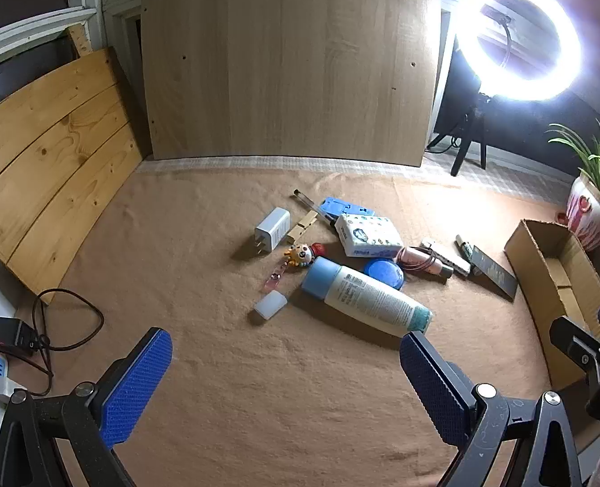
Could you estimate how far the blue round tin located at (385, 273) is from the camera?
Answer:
31.4 cm
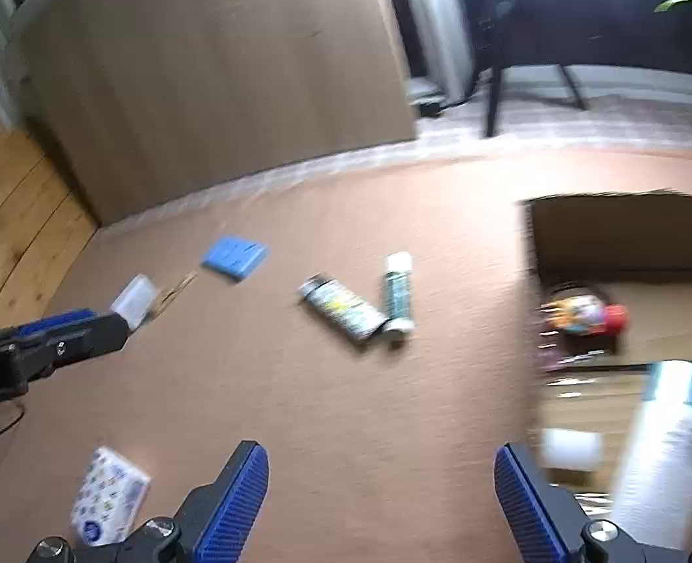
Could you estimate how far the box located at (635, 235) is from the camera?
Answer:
22.2 cm
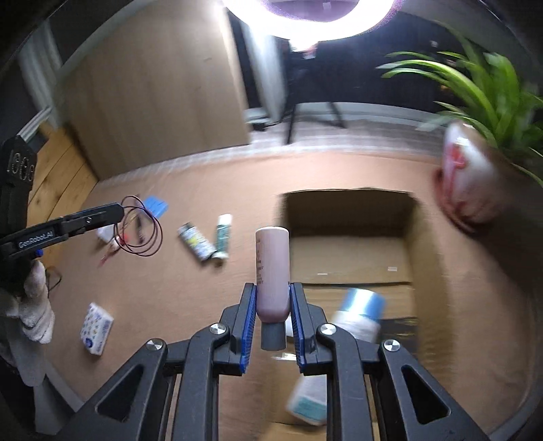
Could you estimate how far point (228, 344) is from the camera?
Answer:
7.4 cm
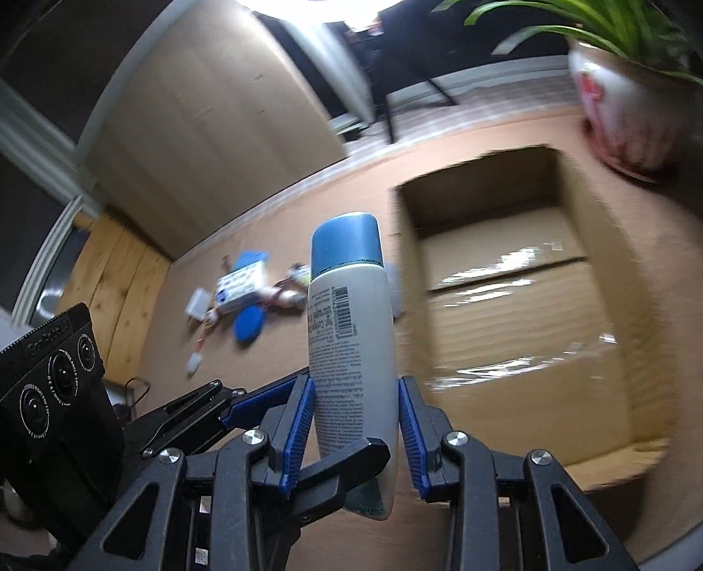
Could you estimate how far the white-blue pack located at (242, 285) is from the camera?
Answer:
37.3 cm
